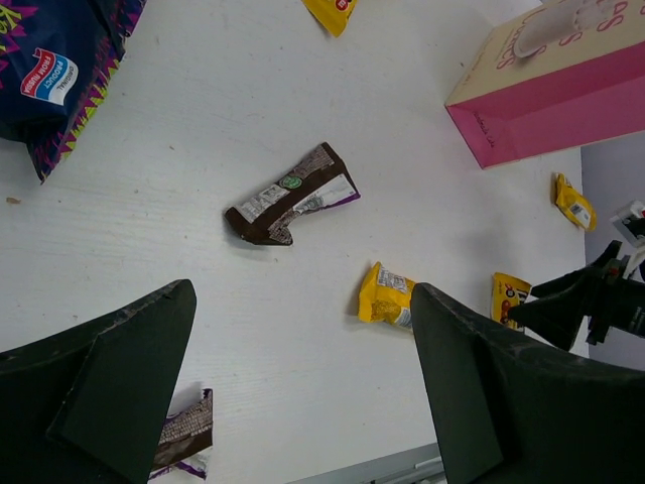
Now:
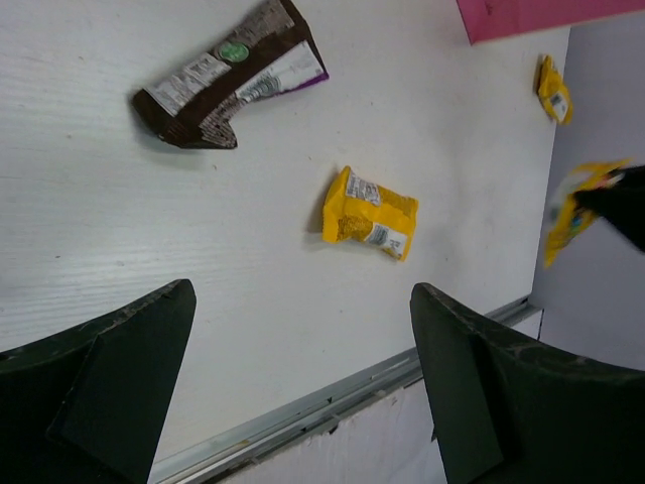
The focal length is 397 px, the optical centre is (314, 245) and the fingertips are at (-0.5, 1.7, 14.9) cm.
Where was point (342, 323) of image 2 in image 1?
[380, 400]
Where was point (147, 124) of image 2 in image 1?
[234, 229]
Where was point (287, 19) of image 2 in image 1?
[329, 160]
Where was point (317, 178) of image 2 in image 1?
[354, 271]
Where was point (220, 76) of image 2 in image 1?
[282, 197]
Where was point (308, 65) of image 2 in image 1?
[344, 188]
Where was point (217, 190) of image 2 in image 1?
[277, 276]
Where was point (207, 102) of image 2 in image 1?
[273, 214]
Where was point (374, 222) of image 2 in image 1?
[402, 306]
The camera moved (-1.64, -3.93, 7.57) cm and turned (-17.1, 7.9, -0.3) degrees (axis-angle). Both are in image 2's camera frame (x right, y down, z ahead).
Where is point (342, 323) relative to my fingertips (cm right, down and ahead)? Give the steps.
Match in image 1: (380, 400)
Lens distortion: small
With the camera's turn undone = (380, 400) rotated by (17.1, -7.9, 0.3) degrees = (321, 273)
Disparity in y = 273 - 323 = -50 px
Pixels from centre = 273 - 245 = 28 px
Depth = (focal length * move down - pixels from centre * move ahead) / disparity = (397 * (-3.93) - 28 * 7.57) / (-50) = (-1560.21 - 211.96) / (-50) = -1772.17 / (-50) = 35.4 cm
Right of the camera = (x - centre x) * depth / focal length = (342 - 314) * 35.4 / 397 = 2.5 cm
Down from the camera = (y - centre y) * depth / focal length = (323 - 245) * 35.4 / 397 = 7.0 cm
From the fingertips = (right, down, depth) - fingertips = (2.5, 7.0, 35.4) - (-0.5, 1.7, 14.9) = (3.0, 5.3, 20.5) cm
Would the fingertips close on that exact spot? no
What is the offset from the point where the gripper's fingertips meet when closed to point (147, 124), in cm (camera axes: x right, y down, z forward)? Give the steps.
Match in image 1: (234, 229)
Lens distortion: small
With the camera's turn undone = (234, 229) rotated by (17.1, -7.9, 0.3) degrees = (168, 101)
Disparity in y = 101 - 124 = -23 px
Pixels from centre = 101 - 245 = -144 px
Depth = (focal length * move down - pixels from centre * move ahead) / disparity = (397 * (-3.93) - (-144) * 7.57) / (-23) = (-1560.21 - (-1090.08)) / (-23) = -470.13 / (-23) = 20.4 cm
Right of the camera = (x - centre x) * depth / focal length = (147 - 314) * 20.4 / 397 = -8.6 cm
Down from the camera = (y - centre y) * depth / focal length = (124 - 245) * 20.4 / 397 = -6.2 cm
From the fingertips = (right, down, depth) - fingertips = (-8.6, -6.2, 20.4) - (-0.5, 1.7, 14.9) = (-8.1, -7.9, 5.5) cm
Would the fingertips close on that exact spot? no
